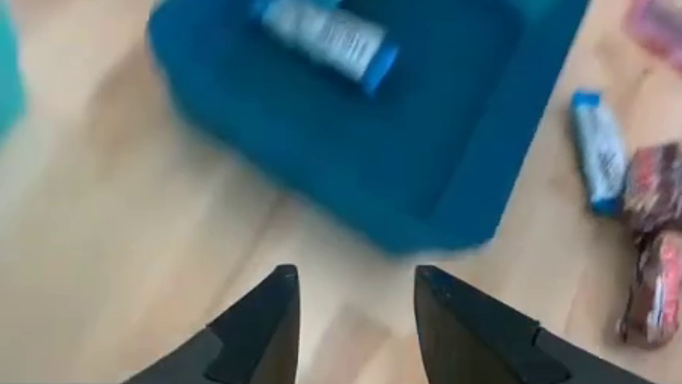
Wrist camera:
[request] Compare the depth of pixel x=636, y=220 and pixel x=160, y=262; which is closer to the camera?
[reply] pixel x=160, y=262
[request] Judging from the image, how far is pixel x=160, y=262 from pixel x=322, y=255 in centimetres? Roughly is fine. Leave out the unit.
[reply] 9
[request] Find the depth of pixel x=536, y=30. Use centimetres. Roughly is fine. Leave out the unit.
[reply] 36
